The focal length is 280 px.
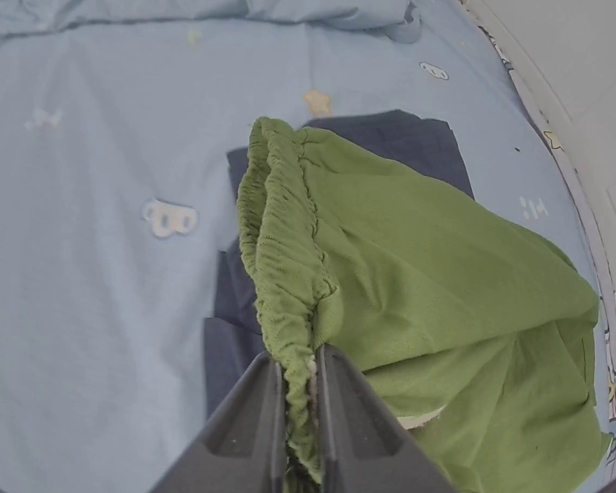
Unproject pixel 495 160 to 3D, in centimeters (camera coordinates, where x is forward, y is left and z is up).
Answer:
(31.5, -24.9, 10.5)

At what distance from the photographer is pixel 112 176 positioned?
8.70 inches

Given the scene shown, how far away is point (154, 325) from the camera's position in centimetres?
19.2

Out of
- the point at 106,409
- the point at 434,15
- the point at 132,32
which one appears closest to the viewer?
the point at 106,409

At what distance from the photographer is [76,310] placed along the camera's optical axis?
7.14 inches

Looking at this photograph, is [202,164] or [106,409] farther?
[202,164]

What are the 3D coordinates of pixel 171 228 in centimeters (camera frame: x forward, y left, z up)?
(21.7, 11.4, 1.3)

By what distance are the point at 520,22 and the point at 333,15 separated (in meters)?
0.473

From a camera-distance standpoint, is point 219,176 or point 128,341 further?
point 219,176

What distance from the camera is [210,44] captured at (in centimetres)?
30.5

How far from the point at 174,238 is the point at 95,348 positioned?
4.27 inches

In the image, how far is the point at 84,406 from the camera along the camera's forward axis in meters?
0.161

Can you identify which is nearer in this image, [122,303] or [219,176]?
[122,303]

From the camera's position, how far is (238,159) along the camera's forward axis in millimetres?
238

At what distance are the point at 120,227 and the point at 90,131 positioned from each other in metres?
0.131

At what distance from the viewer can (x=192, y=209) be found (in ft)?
0.742

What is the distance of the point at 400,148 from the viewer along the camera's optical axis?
26.9 cm

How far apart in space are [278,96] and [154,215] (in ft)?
0.616

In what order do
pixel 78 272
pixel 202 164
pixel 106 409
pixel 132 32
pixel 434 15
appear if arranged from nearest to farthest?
pixel 106 409
pixel 78 272
pixel 202 164
pixel 132 32
pixel 434 15

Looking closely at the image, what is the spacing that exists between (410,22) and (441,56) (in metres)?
0.080

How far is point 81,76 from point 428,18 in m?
0.631

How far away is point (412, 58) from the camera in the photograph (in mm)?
363

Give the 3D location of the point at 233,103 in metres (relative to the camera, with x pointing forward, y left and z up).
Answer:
(0.272, 0.081, 0.154)
